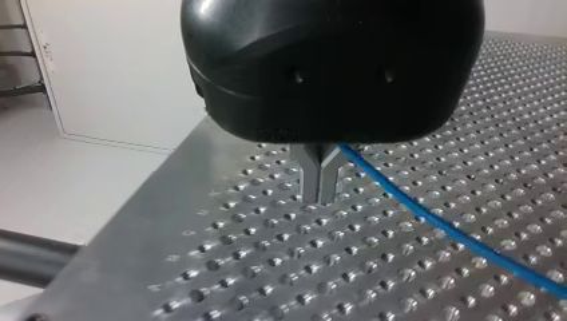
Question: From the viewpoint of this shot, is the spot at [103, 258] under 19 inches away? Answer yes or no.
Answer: yes

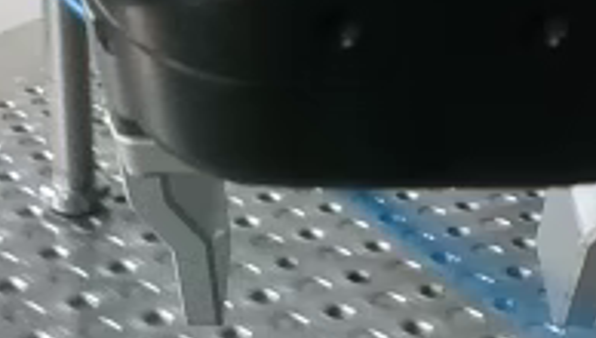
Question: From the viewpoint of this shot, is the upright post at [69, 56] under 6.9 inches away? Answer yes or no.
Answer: no

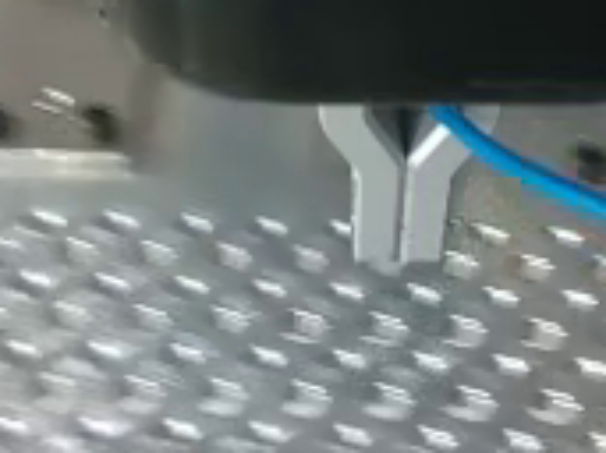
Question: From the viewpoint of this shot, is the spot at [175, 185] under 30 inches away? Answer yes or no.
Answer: yes

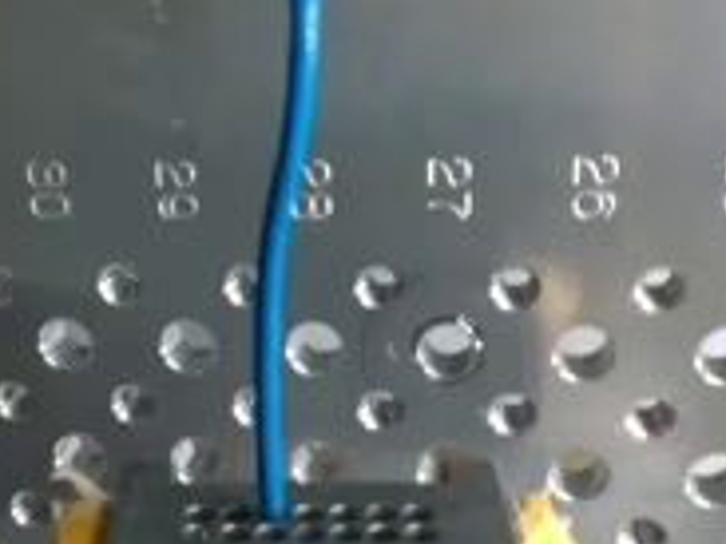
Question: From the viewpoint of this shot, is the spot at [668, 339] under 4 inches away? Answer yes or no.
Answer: no

